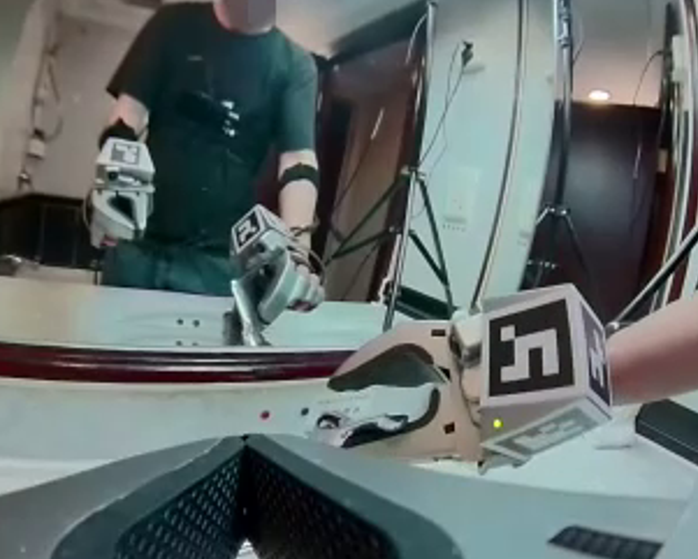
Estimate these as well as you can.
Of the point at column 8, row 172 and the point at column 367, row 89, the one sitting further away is the point at column 367, row 89.
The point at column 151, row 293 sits 31.7 in from the camera.
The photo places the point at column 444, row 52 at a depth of 42.8 in.
